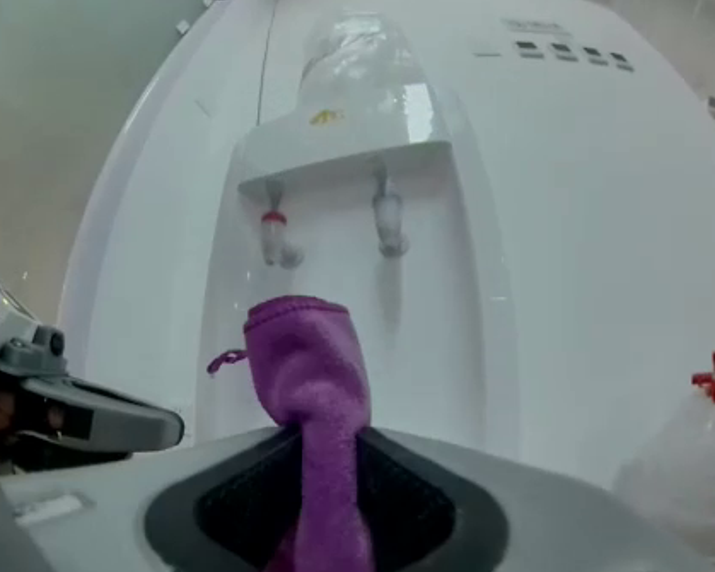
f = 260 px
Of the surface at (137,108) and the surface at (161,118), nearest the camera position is the surface at (137,108).
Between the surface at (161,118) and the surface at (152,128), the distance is 59 millimeters.
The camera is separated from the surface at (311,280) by 261 millimeters.
